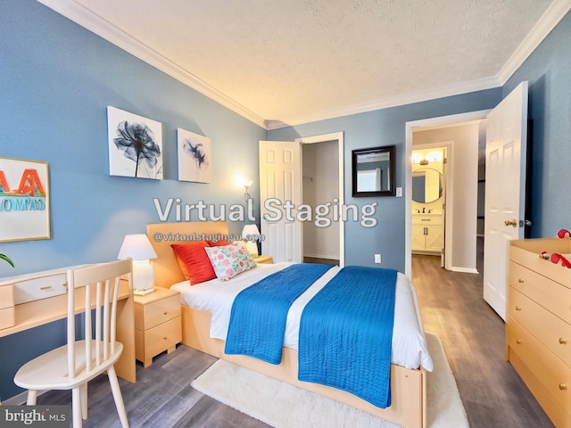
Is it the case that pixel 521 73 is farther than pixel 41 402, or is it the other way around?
pixel 521 73

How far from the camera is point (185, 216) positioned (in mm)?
2668

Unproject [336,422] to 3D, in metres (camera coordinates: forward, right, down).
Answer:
(1.33, 0.28, 1.15)

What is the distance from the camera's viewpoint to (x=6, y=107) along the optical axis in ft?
4.77

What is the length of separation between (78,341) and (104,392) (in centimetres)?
45

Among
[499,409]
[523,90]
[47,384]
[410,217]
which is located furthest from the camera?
[410,217]

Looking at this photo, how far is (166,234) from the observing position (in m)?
2.42

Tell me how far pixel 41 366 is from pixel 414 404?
6.15 feet

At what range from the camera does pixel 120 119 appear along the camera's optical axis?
201 cm

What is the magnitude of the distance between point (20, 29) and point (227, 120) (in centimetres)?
196

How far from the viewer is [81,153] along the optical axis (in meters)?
1.80

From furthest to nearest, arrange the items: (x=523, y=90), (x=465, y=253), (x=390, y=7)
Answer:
(x=465, y=253), (x=523, y=90), (x=390, y=7)

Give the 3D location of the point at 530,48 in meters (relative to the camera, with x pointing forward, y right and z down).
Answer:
(2.16, 2.18, -1.48)

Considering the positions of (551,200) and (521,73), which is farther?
(521,73)

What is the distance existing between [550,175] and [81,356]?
3.51 metres

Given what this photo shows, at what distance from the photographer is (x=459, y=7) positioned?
5.84 feet

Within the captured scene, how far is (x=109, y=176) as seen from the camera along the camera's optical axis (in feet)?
6.48

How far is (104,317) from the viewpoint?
122cm

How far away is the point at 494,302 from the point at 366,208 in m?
1.78

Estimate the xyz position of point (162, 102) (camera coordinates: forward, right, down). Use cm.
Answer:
(241, -122, -112)

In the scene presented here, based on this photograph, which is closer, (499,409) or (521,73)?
(499,409)

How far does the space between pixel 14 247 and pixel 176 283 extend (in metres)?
1.19

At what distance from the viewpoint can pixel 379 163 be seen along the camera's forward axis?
346 cm
